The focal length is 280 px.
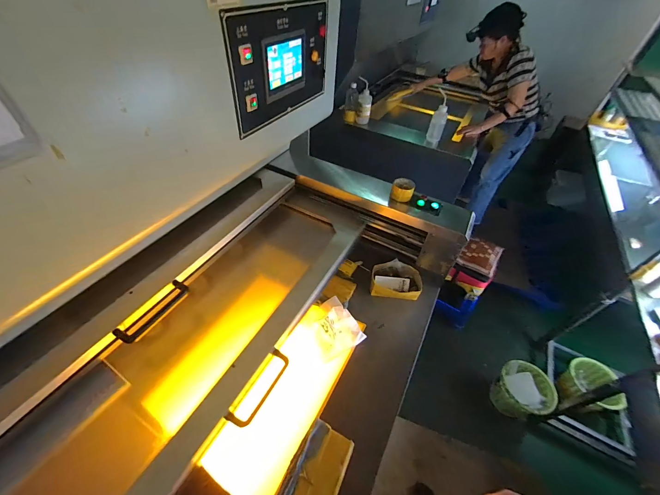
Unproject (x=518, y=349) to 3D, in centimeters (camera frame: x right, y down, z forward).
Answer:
(114.9, 61.9, 172.0)

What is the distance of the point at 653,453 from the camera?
42.96 inches

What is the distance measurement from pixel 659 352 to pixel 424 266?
0.905m

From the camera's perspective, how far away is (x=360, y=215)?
112.8 cm

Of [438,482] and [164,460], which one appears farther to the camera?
[438,482]

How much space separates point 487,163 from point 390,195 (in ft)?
4.748

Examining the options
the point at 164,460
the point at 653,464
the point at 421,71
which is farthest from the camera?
the point at 421,71

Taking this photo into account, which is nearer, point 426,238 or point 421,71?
point 426,238

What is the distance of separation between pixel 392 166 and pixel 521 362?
4.087 ft

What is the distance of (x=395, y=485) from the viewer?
1.127 m

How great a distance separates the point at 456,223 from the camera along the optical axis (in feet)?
3.325

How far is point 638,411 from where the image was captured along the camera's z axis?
3.418ft

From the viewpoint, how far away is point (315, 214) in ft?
3.696

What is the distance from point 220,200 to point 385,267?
68.6 centimetres

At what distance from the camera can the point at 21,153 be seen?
0.383 metres

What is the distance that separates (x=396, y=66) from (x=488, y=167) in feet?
3.750

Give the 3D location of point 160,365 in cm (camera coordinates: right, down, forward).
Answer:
(-50.3, 34.8, 84.2)

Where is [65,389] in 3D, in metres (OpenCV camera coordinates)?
(-0.597, 0.322, 0.642)

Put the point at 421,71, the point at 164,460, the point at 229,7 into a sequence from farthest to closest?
the point at 421,71 > the point at 164,460 > the point at 229,7

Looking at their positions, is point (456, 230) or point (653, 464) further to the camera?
point (653, 464)

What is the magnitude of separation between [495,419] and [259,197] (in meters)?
1.778

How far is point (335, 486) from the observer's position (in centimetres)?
70.0

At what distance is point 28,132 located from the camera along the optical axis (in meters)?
0.375
